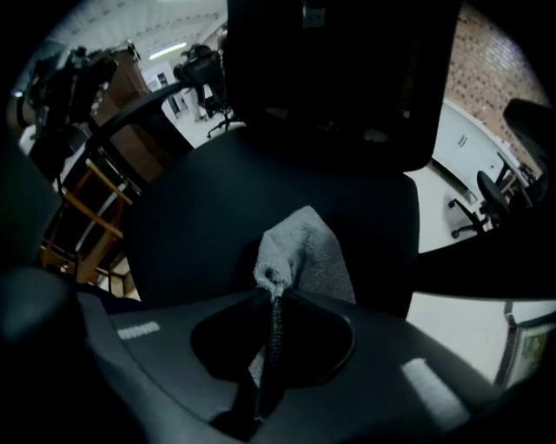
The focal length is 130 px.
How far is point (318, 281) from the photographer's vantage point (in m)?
0.116

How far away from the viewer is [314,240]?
0.128 meters

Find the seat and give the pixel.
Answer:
(209, 218)

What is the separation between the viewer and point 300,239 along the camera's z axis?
5.00 inches

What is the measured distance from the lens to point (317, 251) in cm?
12.5

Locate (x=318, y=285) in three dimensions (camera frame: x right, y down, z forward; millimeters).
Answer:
(37, 60, 115)

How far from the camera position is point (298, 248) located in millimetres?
124

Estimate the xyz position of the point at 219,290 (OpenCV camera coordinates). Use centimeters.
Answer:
(-6.7, 7.6, 12.9)

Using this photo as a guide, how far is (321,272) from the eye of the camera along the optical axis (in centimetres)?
11.9

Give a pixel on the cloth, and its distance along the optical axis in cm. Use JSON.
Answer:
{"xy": [304, 247], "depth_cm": 12.7}

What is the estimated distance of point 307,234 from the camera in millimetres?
129

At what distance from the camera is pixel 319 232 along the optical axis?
13.0 centimetres
